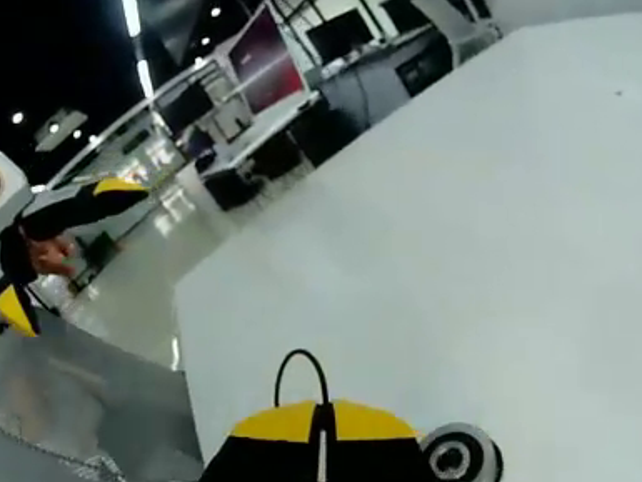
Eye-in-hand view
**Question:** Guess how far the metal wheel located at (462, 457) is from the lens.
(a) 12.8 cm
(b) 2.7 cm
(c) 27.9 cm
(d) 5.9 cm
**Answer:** a

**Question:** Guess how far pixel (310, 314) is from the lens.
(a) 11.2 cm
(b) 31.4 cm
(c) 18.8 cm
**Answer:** b

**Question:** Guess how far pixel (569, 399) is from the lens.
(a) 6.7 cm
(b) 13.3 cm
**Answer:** b

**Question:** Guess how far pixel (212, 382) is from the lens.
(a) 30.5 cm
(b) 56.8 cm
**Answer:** a

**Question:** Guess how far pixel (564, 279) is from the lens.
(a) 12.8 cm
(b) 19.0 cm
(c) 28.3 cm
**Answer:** b

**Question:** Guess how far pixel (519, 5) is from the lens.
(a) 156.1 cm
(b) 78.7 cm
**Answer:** a

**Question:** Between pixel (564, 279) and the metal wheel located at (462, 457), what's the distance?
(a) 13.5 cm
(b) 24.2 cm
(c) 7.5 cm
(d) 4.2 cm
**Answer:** a

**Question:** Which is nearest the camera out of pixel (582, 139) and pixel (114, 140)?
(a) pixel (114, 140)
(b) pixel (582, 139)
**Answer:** b

